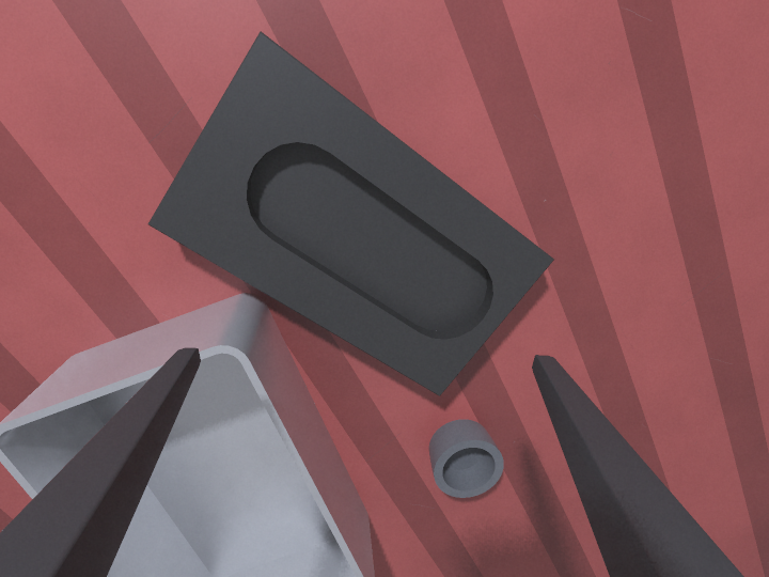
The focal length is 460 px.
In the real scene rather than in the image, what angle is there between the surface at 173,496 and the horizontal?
about 0 deg
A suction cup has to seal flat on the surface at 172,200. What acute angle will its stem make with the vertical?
about 0 deg
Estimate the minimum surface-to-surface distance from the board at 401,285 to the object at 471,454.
about 2.7cm
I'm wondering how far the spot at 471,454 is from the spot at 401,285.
about 9.7cm
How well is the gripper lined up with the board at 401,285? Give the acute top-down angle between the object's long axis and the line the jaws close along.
about 34 deg
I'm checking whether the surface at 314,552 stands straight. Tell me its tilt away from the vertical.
about 0 deg
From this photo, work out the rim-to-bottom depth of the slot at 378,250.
about 0.8cm
